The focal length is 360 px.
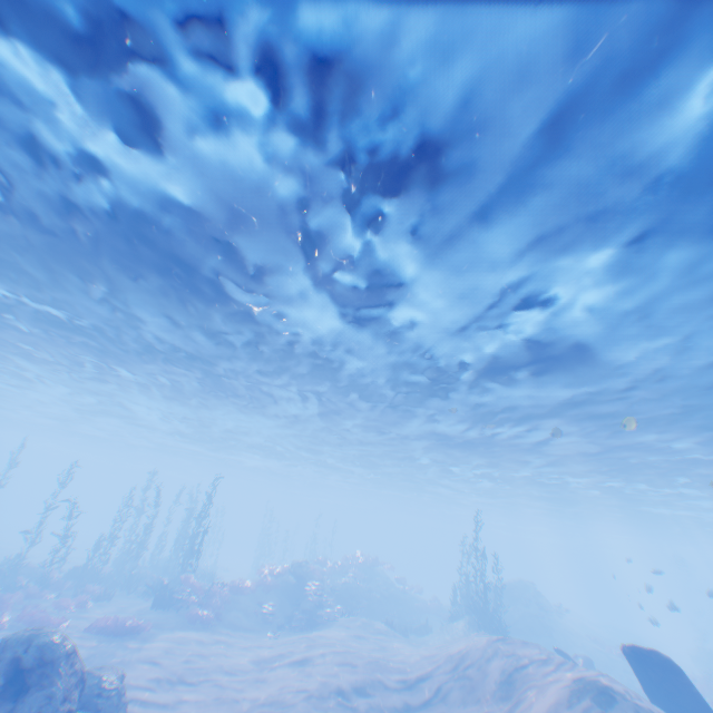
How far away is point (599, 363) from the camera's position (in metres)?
13.3

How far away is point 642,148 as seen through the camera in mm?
6625

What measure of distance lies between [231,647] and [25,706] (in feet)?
35.3

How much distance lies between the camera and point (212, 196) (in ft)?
30.1

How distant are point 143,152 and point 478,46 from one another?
7.41 meters

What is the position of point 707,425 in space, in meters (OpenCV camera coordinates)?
(16.33, 3.18, 16.56)

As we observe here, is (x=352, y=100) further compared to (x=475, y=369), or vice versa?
(x=475, y=369)

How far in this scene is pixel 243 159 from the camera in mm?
8102

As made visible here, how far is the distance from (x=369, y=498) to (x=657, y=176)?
2609 inches

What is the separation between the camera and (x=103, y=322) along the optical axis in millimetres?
16812

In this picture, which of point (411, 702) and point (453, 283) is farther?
point (411, 702)

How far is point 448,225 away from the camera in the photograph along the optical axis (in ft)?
29.0

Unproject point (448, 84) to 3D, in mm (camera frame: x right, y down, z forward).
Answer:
(1596, -4731, 6191)

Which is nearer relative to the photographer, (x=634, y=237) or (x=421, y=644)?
(x=634, y=237)

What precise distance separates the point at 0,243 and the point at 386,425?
2052 cm

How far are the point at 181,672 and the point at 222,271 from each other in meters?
15.1

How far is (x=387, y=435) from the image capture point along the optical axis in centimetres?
2639

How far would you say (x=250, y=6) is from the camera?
5.67m

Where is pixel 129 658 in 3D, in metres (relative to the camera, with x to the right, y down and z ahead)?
(-8.92, 11.90, 14.03)

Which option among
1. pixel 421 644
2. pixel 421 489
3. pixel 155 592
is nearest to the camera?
pixel 421 644

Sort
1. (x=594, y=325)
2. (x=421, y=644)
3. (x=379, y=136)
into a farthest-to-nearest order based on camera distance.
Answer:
(x=421, y=644)
(x=594, y=325)
(x=379, y=136)

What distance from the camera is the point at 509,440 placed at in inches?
910

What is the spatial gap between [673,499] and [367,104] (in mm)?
39710
